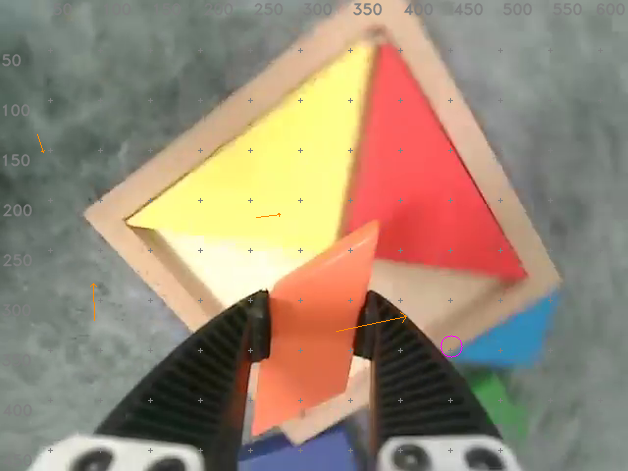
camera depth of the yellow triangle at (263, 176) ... 14.4 cm
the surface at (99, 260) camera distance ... 15.8 cm
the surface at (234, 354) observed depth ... 9.6 cm
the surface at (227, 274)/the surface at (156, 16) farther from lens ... the surface at (227, 274)
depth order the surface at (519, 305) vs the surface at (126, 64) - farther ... the surface at (519, 305)
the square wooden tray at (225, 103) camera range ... 13.7 cm
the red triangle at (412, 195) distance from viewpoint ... 14.8 cm
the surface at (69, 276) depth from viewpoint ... 15.8 cm
